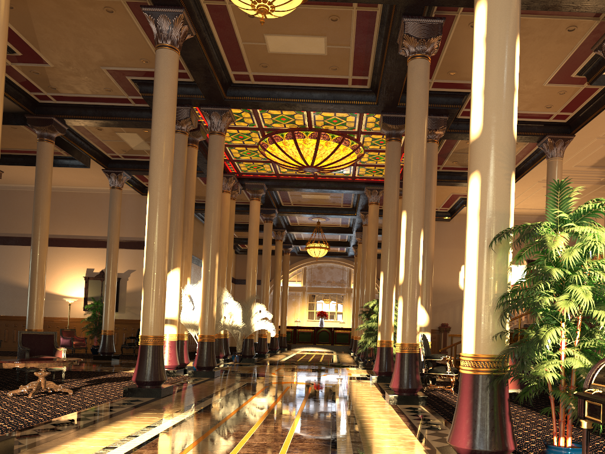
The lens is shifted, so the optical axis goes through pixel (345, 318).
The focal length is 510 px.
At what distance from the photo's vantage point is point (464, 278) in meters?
3.93

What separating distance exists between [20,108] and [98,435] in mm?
11446

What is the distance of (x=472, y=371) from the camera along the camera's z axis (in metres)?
3.78

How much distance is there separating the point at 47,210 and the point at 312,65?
713 centimetres

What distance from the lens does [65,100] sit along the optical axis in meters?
11.8

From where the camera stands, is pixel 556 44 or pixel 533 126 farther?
pixel 533 126

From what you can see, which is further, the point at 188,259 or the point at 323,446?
the point at 188,259

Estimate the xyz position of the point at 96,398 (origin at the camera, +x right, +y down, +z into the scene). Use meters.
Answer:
(-3.54, 1.16, 7.41)

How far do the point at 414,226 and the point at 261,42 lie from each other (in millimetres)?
4583

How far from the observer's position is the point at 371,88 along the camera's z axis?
10.7m

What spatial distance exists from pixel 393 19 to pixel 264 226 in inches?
513

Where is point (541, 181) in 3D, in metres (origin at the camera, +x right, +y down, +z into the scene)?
(6.58, -4.58, 17.19)

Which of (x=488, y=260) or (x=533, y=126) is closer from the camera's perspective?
(x=488, y=260)

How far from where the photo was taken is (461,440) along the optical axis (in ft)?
12.3

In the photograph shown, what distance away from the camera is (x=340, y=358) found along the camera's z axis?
21357 mm

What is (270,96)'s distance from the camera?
1086 centimetres

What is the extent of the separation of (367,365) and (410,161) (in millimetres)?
9097

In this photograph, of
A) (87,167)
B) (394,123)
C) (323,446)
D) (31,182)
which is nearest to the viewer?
(323,446)

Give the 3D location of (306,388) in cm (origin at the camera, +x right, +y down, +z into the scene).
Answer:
(-66, 130, 963)

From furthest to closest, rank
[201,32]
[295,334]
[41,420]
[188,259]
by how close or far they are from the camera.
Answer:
[295,334], [188,259], [201,32], [41,420]

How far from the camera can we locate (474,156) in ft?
12.7

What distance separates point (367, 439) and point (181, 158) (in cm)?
872

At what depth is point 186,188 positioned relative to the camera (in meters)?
12.1
